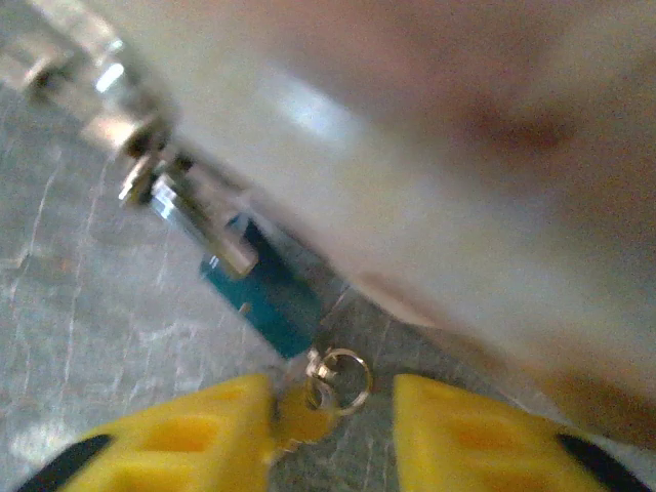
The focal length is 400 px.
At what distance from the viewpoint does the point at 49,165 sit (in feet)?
0.361

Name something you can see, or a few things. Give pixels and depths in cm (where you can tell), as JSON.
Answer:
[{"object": "pink tin", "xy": [429, 154]}, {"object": "metal hasp", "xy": [154, 173]}, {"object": "small ring", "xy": [351, 380]}, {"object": "key", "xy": [302, 415], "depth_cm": 9.5}, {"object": "blue padlock", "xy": [264, 297], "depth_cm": 7.7}]

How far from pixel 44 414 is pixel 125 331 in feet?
0.088

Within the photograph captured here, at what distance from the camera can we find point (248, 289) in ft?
0.247

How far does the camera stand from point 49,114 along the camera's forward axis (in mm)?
113

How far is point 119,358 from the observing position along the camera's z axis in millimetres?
99

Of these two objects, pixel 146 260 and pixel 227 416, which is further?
pixel 146 260

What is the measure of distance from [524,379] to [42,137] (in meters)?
0.142

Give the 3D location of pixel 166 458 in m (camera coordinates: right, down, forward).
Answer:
(-0.024, 0.031, 0.058)

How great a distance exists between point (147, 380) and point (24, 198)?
6.1cm

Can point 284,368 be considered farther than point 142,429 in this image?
Yes

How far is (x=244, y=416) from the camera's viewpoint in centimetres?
6.9

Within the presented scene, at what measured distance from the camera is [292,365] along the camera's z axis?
0.319 ft

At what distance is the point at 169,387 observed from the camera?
0.318 feet

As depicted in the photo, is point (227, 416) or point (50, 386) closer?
point (227, 416)

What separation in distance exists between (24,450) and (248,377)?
6.0cm

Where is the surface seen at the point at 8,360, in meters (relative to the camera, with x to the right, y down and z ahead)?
(-0.081, 0.030, 0.100)

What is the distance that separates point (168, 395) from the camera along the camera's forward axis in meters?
0.097
